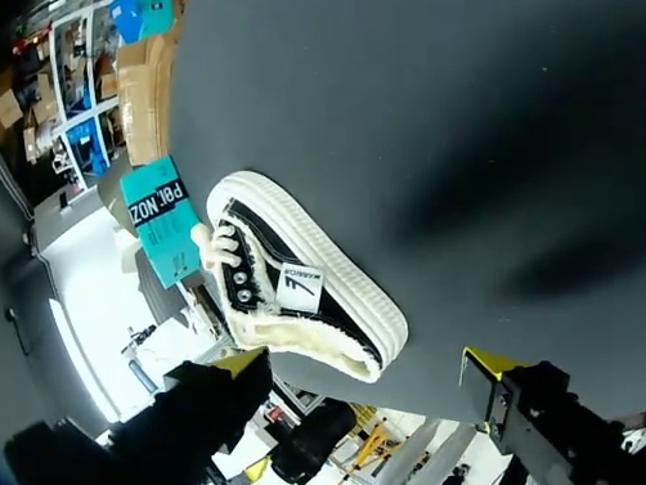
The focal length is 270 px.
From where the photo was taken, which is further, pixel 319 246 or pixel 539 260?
pixel 319 246

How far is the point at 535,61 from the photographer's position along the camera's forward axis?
0.07 meters

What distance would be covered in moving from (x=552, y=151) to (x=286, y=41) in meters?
0.20

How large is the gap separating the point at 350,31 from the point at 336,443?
2438 mm

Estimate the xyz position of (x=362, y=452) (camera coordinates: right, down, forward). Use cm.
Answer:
(35.8, 242.8, 242.4)

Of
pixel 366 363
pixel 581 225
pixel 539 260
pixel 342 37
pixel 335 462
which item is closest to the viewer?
pixel 581 225

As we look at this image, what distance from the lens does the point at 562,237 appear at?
0.09 m

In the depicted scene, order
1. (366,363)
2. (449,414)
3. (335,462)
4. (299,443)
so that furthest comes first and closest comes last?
1. (335,462)
2. (299,443)
3. (449,414)
4. (366,363)

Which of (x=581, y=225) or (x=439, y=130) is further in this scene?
(x=439, y=130)

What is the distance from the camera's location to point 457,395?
0.21 meters

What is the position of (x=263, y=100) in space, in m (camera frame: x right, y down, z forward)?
(-0.059, -0.129, 0.220)

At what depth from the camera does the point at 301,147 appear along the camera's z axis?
0.21 metres

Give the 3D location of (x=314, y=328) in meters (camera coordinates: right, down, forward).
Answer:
(-0.008, 0.072, 0.219)

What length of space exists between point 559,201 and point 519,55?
0.235 ft

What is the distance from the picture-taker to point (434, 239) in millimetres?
158

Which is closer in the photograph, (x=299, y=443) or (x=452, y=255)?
(x=452, y=255)

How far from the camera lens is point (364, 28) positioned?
0.12 meters

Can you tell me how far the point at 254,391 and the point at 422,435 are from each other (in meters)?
2.00

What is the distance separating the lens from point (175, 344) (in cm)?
239.4

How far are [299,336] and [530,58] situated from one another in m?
0.26

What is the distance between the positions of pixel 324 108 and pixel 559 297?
7.61 inches

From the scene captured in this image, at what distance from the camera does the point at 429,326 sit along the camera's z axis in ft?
0.64

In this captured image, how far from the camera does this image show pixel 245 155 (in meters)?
0.29
